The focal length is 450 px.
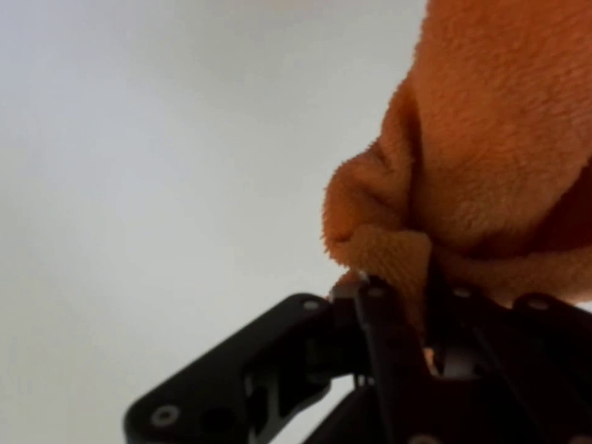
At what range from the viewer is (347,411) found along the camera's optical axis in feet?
0.28

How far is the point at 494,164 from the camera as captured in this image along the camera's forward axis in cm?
13.8

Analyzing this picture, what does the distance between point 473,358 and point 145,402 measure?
0.07 metres

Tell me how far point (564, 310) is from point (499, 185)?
42 mm

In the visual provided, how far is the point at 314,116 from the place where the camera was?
1.502 feet

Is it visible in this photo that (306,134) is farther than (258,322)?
Yes

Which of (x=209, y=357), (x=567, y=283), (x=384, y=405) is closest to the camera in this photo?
(x=384, y=405)

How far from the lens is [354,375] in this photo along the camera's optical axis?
0.13m

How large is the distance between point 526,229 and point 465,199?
0.02 metres

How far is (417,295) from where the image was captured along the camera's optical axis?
0.447ft

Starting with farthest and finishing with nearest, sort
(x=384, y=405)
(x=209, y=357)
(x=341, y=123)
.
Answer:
(x=341, y=123), (x=209, y=357), (x=384, y=405)

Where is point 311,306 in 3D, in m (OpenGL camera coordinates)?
(0.004, -0.022, -0.118)

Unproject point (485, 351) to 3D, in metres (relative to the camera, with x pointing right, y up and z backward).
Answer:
(0.040, -0.027, -0.094)

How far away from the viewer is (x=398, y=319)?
0.11 metres

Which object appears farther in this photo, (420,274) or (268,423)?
(420,274)

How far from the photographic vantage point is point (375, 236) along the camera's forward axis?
14.0cm

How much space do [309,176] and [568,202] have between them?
13.24 inches

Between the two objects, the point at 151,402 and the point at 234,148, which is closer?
the point at 151,402

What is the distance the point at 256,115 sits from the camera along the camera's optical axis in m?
0.48

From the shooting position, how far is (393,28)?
40.4cm

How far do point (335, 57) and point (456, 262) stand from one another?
33.0cm

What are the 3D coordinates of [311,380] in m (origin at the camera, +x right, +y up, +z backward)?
(0.004, -0.043, -0.122)

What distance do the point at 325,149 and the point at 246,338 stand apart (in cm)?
37.3
